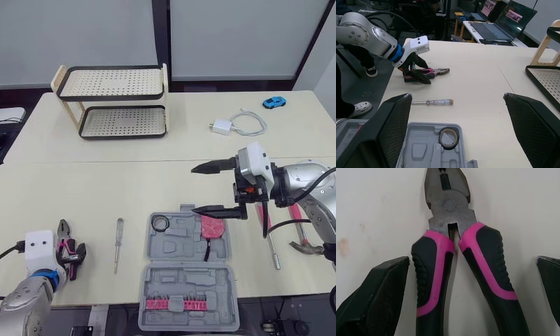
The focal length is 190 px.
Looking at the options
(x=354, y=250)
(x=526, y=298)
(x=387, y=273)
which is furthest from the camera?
(x=354, y=250)

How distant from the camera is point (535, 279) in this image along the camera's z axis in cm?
9.9

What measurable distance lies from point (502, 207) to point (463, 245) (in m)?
0.044

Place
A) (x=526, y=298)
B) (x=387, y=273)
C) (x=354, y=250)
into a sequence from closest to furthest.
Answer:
(x=387, y=273), (x=526, y=298), (x=354, y=250)

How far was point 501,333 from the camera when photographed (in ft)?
0.265

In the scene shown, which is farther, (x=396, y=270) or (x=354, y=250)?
(x=354, y=250)

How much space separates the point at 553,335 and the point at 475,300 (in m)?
0.042

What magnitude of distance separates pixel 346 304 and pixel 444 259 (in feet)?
0.146

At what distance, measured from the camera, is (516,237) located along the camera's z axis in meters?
0.108

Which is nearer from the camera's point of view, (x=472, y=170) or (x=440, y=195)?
(x=440, y=195)

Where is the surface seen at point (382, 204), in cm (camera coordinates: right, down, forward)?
(-4.4, -3.2, 12.6)

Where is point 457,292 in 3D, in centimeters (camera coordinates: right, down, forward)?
(0.6, 2.2, 10.2)

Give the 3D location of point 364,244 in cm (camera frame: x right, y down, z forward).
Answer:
(-5.2, -0.4, 11.8)

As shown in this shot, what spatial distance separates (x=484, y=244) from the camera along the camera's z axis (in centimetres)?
9.0

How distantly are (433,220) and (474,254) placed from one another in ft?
0.100

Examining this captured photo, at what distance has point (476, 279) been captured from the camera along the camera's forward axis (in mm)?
92

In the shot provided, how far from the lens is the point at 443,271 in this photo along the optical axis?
0.089 m

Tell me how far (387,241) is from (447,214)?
0.043 meters

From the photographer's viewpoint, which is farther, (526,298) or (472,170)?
(472,170)

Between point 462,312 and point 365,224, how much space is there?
0.273 ft

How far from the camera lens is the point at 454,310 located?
0.099 metres

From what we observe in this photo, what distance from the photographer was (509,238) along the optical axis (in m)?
0.108

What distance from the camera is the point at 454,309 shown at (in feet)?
0.326
